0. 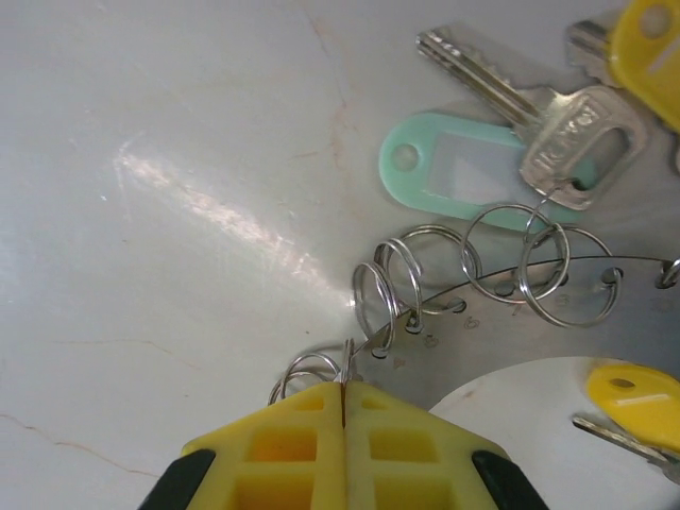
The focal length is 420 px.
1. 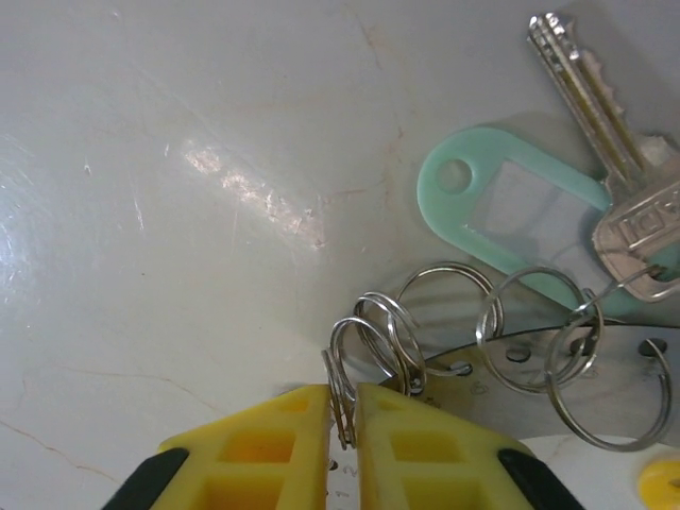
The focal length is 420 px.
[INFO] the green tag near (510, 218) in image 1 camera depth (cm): 7.9
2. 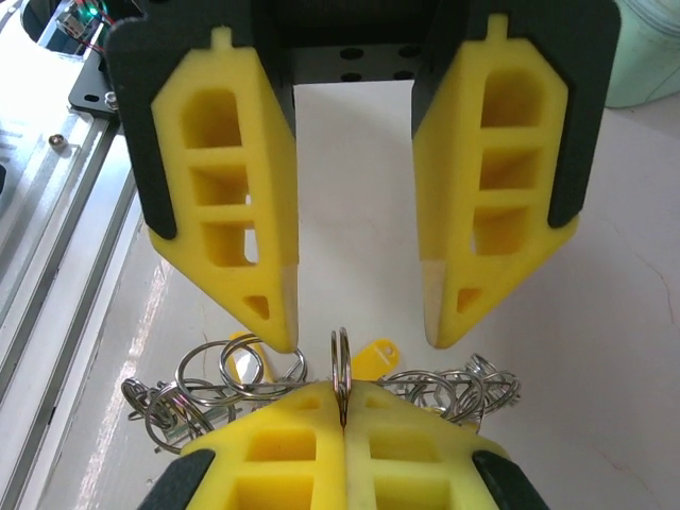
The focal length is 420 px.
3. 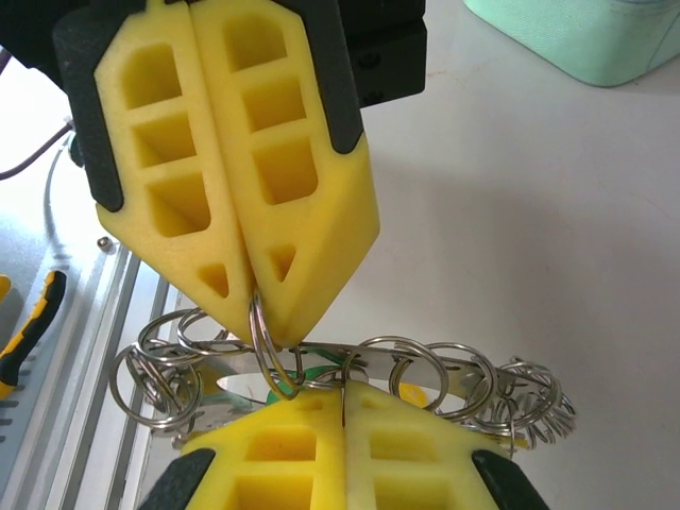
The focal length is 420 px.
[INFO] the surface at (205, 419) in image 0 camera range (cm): 14.5
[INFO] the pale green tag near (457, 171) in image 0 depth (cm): 9.8
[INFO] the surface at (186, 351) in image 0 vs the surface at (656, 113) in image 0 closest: surface at (656, 113) in image 0
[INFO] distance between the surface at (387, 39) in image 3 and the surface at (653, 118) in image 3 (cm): 37.7
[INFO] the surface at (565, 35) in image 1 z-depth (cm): 6.5
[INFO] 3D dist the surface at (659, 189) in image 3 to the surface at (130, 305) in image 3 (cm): 43.1
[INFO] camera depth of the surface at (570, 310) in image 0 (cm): 10.6
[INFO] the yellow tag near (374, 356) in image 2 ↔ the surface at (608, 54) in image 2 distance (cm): 23.3
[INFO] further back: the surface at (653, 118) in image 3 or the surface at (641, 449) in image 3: surface at (653, 118) in image 3
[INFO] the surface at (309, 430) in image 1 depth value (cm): 7.0
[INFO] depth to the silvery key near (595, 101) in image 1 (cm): 6.7
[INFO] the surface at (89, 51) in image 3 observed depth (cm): 7.5
